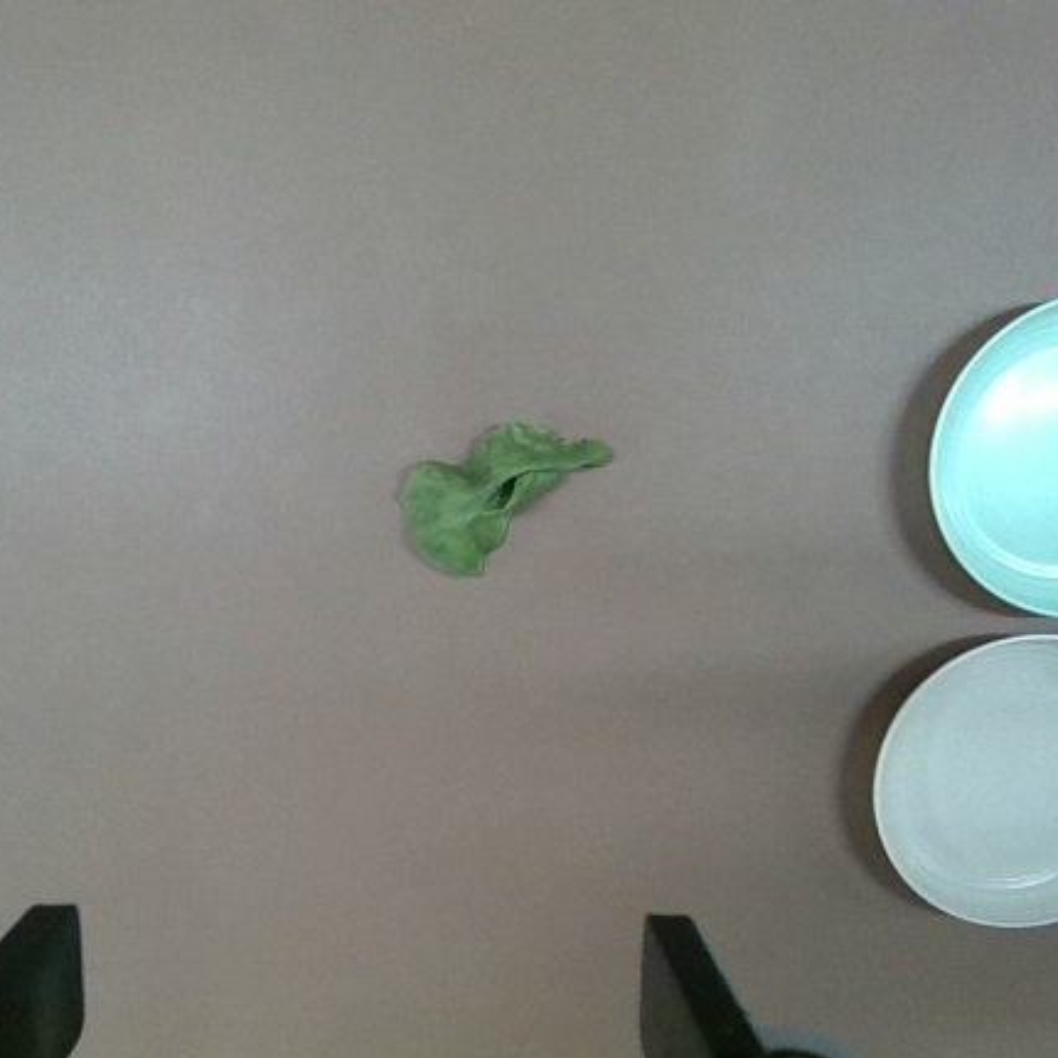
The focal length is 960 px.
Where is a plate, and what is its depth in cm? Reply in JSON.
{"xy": [1032, 768], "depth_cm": 62.7}
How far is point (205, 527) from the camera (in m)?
0.619
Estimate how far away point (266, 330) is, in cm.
59.9
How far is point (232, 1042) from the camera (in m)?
0.674
